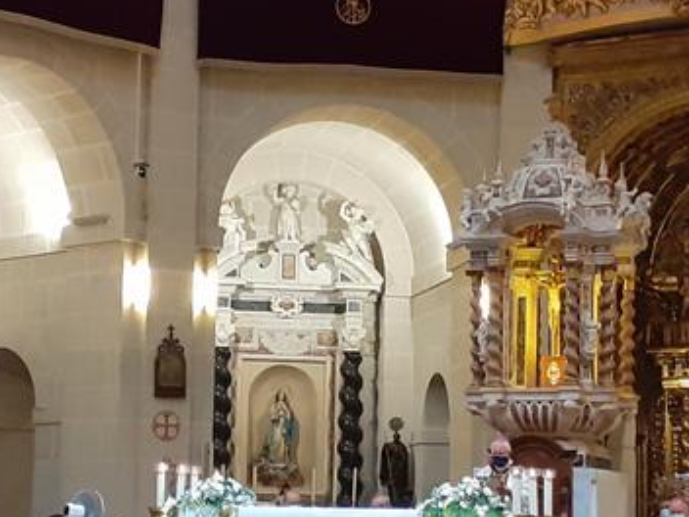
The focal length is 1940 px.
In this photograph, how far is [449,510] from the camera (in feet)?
49.5

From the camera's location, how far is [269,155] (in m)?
25.3

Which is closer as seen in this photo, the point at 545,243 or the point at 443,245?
the point at 545,243

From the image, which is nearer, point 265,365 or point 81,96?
point 81,96

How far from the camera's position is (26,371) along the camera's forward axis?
23747 millimetres

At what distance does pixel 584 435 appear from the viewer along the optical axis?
1880 cm

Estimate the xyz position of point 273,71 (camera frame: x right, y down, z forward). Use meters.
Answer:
(-0.83, -2.15, 22.37)

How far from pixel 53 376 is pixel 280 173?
528cm

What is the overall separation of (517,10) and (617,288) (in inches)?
161

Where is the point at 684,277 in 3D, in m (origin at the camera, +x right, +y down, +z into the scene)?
(4.08, 0.23, 23.57)

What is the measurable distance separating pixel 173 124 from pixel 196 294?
193 centimetres

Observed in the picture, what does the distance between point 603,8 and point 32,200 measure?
692cm

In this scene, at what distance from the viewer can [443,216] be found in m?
24.5

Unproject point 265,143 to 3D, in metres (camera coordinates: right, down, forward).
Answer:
(-1.02, -1.47, 24.97)

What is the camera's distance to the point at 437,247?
2488 centimetres

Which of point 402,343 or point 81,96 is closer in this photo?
point 81,96

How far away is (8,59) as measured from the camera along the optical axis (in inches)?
808

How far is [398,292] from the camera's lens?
87.7 feet

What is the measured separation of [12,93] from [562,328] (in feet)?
22.3

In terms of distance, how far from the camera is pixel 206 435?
21413 millimetres

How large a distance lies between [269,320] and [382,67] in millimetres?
5256
